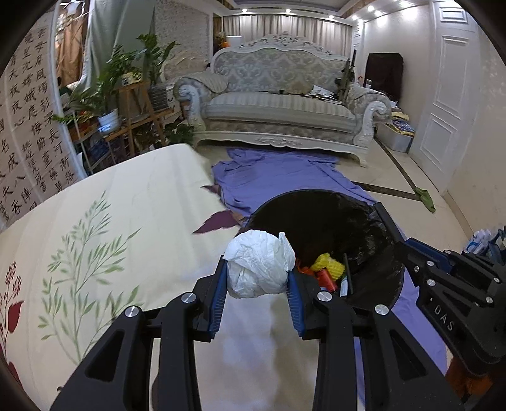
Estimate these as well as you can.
<question>the crumpled white paper wad seen at (259, 264), width</question>
<answer>I'd put it at 3.8 centimetres.</answer>
<question>Which one is deeper in the image, the crumpled white paper wad seen at (259, 264) or the black-lined trash bin seen at (329, 221)?</question>
<answer>The black-lined trash bin is farther.</answer>
<question>Where along the depth axis is the floral tablecloth seen at (104, 221), counting from the camera?</question>
<answer>Its depth is about 21.0 centimetres.</answer>
